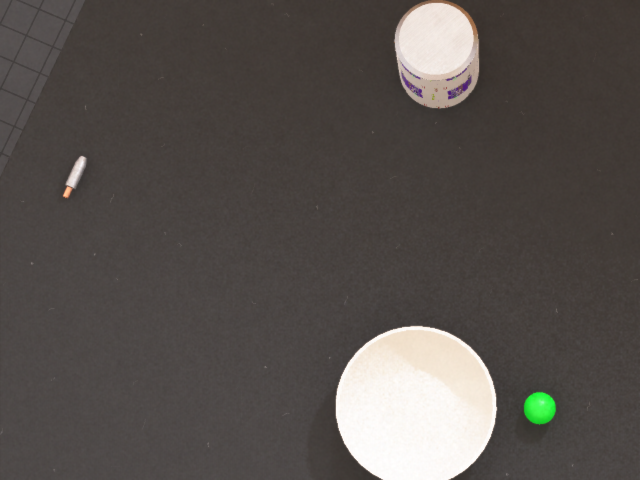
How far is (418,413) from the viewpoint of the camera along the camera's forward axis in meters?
1.971

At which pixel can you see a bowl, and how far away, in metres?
(416, 405), 1.973 metres

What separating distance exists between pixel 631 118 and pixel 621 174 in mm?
54

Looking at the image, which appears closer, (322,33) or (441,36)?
(441,36)

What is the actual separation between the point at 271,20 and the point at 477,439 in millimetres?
444

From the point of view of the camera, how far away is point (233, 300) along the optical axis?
2.008 metres

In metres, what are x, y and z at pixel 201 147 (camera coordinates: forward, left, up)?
(2.038, 0.111, 0.087)

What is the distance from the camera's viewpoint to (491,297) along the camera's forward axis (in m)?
1.990

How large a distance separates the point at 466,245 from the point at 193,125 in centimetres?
28.1

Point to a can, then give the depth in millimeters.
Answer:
[437,53], 1923 millimeters

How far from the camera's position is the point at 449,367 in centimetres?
196.9

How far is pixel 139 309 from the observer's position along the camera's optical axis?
2.014 meters

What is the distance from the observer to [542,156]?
2.011 meters

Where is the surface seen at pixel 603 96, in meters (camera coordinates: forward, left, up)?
(2.017, -0.263, 0.133)

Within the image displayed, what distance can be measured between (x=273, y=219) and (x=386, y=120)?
14.0 cm

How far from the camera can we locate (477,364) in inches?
76.48

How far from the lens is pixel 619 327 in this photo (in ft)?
6.482

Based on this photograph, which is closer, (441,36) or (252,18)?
(441,36)
